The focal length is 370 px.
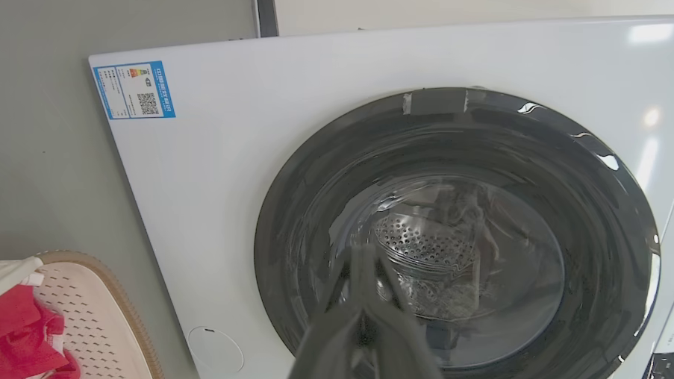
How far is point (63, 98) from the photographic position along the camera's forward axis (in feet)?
1.566

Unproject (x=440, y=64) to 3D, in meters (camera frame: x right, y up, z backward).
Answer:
(0.103, 0.123, -0.368)

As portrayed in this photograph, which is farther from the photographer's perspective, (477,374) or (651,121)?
(477,374)

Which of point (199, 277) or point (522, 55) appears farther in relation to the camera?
point (199, 277)

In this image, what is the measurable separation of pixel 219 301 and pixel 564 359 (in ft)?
1.614

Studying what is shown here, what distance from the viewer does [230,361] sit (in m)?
0.621

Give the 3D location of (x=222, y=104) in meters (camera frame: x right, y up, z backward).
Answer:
(-0.130, 0.096, -0.443)

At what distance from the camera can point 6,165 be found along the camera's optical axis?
16.10 inches

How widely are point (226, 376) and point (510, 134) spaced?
24.07 inches

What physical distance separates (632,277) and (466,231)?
18.7cm

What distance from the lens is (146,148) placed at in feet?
1.613

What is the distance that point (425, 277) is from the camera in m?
0.492

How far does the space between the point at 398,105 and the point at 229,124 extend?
203mm

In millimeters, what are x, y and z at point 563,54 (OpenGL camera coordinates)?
(214, 127, -338)

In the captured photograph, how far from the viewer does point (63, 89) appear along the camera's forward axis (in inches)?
18.76

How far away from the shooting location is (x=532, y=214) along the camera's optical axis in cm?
40.0

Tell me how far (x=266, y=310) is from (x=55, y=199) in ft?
0.952

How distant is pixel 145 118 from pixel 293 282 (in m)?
0.273

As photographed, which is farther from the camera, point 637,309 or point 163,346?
point 163,346

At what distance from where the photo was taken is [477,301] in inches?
18.78

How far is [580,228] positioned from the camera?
36.8 centimetres
